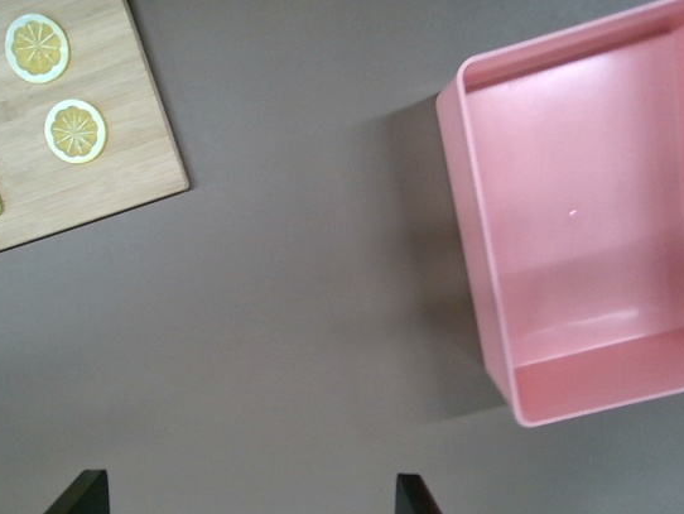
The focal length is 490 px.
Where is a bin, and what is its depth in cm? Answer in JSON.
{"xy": [576, 227], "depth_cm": 49.4}
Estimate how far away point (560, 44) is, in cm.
39.3
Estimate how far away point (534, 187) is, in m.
0.485
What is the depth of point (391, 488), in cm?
57.8
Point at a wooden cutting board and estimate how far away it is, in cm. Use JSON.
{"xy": [19, 139], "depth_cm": 47.3}
